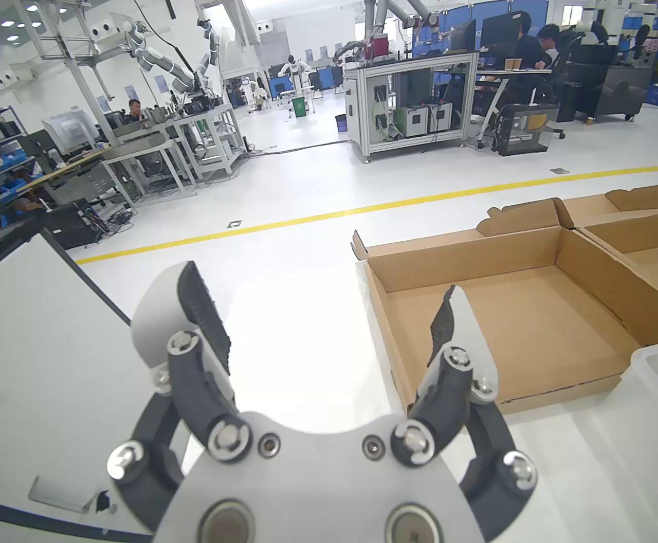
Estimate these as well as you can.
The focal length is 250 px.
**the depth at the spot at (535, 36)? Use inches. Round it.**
about 103 in

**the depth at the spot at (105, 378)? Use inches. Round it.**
about 18 in

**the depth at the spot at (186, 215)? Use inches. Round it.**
about 107 in

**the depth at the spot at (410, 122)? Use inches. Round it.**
about 108 in

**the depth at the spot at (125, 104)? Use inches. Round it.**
about 153 in

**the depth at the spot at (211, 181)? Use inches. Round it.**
about 134 in

